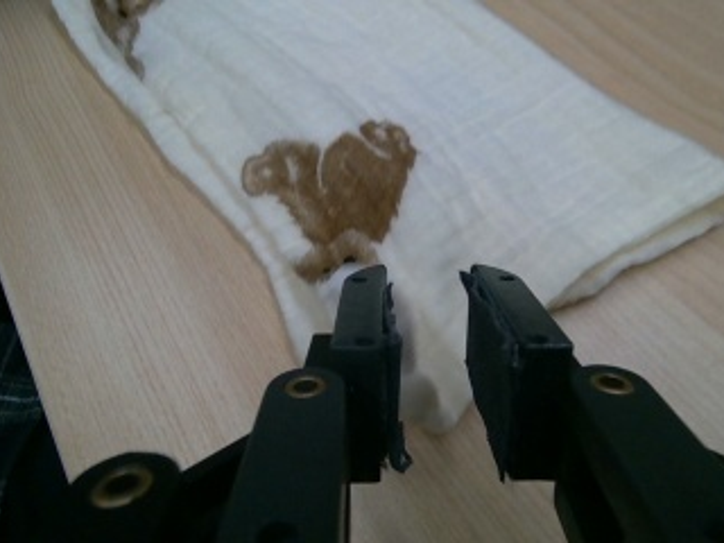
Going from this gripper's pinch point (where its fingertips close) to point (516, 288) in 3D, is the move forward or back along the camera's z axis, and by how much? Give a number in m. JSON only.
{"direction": "back", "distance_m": 0.024}

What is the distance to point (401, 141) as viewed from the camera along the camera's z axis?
0.589ft

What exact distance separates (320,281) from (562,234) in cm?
7.9

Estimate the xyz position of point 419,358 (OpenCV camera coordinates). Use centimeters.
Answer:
(1.5, 2.3, 12.9)

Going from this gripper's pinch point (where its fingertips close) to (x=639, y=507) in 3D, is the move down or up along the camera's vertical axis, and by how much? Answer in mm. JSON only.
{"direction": "down", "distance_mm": 17}

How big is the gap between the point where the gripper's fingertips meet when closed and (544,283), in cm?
5.4

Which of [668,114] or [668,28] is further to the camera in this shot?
[668,28]

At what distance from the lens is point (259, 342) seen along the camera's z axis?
151 millimetres

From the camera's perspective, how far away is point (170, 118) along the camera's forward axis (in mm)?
200

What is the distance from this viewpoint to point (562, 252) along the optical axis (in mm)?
152

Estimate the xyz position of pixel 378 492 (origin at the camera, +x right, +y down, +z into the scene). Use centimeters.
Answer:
(0.5, 5.7, 12.8)

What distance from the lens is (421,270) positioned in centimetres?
15.0

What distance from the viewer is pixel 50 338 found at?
0.16 m

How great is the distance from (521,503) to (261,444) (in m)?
0.09

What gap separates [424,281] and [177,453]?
8.5 cm

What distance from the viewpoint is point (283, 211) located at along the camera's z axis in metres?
0.17

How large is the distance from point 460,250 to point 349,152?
0.179 ft

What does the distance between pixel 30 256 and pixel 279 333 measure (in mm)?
97

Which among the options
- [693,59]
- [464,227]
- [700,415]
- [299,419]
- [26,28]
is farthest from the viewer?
[26,28]

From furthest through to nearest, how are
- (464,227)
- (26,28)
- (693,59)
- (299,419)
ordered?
(26,28) > (693,59) > (464,227) > (299,419)

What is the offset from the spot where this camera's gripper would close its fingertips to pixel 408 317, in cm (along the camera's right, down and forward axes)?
(-0.1, 0.7, 2.7)

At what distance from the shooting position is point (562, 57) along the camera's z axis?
0.634 feet

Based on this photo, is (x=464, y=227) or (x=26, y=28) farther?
(x=26, y=28)

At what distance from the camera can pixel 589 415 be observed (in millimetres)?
61

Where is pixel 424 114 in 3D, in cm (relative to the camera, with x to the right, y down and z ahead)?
(2.4, -6.0, 18.7)

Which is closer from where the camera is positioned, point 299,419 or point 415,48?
point 299,419

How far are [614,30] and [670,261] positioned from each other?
0.11 metres
